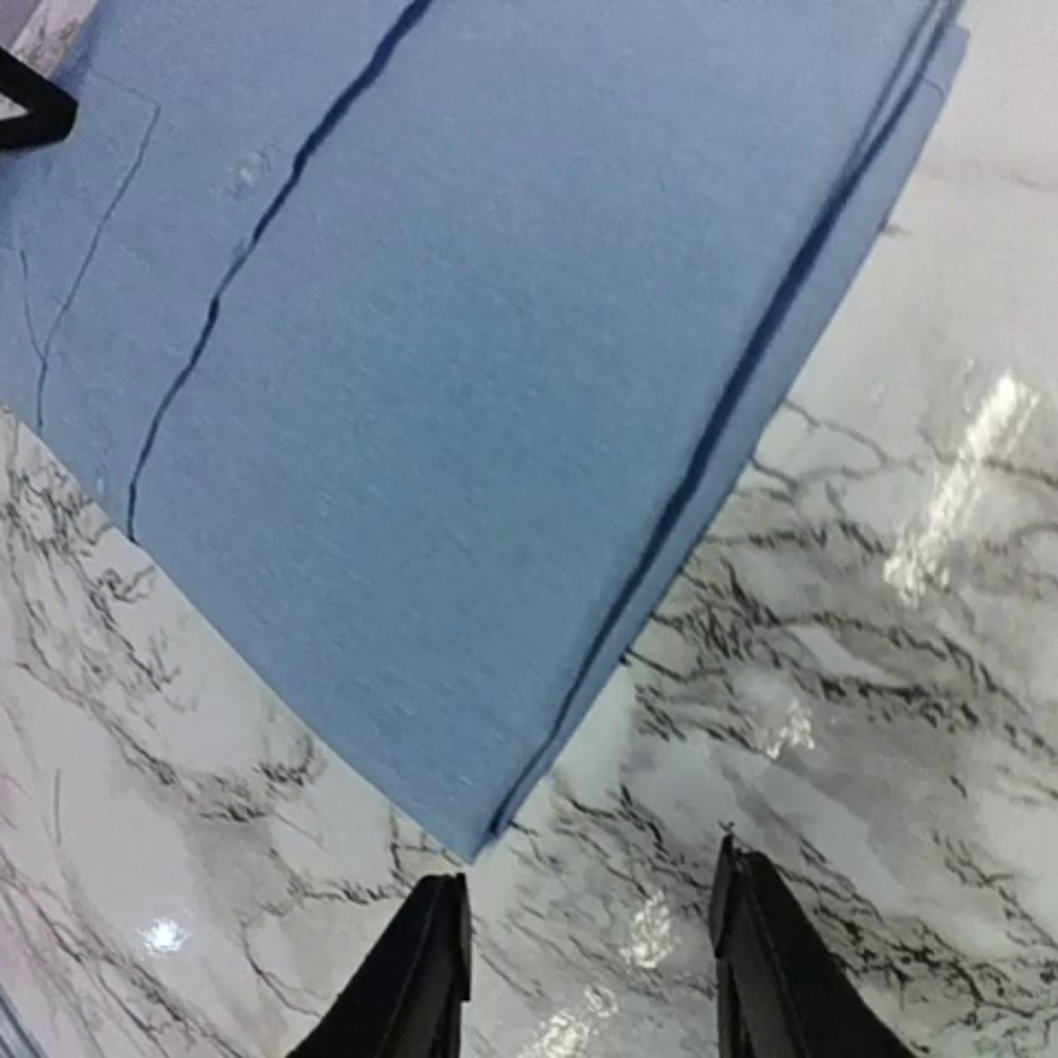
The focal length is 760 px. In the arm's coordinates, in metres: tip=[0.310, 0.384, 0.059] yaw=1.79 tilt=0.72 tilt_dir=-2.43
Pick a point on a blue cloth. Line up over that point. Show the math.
Blue cloth: pixel (413, 314)
Going straight down, the gripper lands at: (661, 833)
Error right in the image ≈ -0.048 m
Error up in the image ≈ 0.107 m
Image right, in the arm's axes = (cos(yaw), sin(yaw)) = (cos(1.79), sin(1.79)) = (-0.217, 0.976)
Image up, in the arm's axes = (-sin(yaw), cos(yaw)) = (-0.976, -0.217)
Move = error right × image right + error up × image up = -0.048 × (-0.217, 0.976) + 0.107 × (-0.976, -0.217) = (-0.094, -0.070) m
New position = tip + move = (0.310, 0.384) + (-0.094, -0.070) = (0.216, 0.314) m
Length of the move = √((-0.094)² + (-0.070)²) = 0.117 m
Lined up to begin with (within 0.02 m)? 0.117 ≥ 0.02, so no
